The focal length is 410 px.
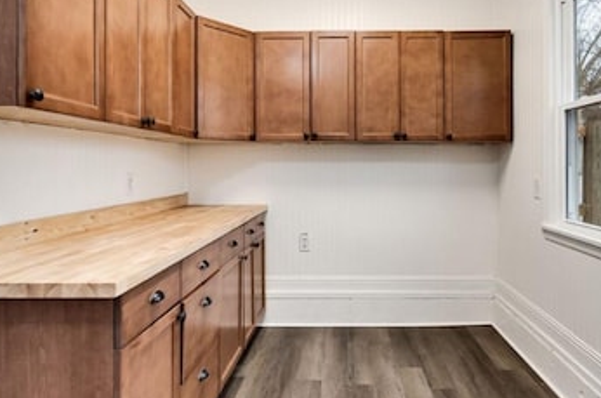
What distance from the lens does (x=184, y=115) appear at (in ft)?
8.24

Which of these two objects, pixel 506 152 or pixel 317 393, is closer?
pixel 317 393

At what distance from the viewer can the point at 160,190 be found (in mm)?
2943

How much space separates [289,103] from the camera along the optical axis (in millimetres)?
2944

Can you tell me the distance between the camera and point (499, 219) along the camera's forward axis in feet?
9.99

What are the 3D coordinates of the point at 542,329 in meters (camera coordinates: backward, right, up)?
(-2.39, 1.45, -0.76)

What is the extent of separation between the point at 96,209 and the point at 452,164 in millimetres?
2438

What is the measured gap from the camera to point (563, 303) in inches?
85.2

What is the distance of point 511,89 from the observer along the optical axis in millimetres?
2763

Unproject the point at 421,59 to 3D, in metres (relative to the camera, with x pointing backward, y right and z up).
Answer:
(-2.81, 0.89, 1.02)

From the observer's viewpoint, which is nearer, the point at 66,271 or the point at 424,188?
the point at 66,271

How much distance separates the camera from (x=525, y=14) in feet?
8.23

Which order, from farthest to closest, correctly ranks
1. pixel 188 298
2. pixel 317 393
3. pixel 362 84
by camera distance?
pixel 362 84 > pixel 317 393 > pixel 188 298

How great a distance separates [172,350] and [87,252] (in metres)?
0.47

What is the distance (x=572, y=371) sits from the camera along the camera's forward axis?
2.07 m

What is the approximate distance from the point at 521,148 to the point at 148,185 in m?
2.52

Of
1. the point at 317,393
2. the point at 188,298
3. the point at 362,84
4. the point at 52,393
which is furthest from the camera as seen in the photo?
the point at 362,84

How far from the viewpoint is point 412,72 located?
2.83 metres

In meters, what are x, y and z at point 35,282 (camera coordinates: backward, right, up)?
(-1.20, -0.71, -0.21)

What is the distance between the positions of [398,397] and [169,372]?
1293 mm

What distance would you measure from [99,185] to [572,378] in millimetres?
2648

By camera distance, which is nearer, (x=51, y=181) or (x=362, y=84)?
(x=51, y=181)

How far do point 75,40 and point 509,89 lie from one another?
2.65m
